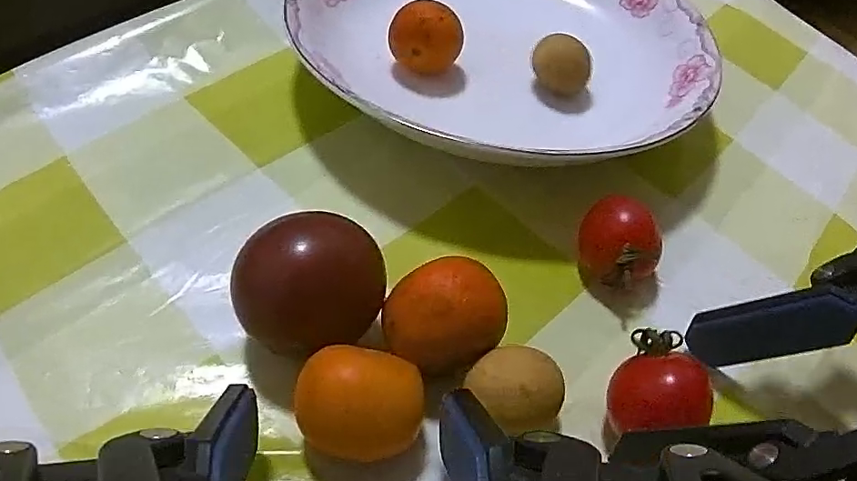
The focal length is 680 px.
Someone told to hand over the left one of the orange fruit located at (356, 399) and the red tomato located at (654, 391), as seen in this photo, gives the orange fruit located at (356, 399). Was that wrong?
no
If a bug swapped left and right in a detector, which object would it wrongly call the right one, the orange fruit located at (356, 399) or the red tomato located at (654, 391)?
the orange fruit
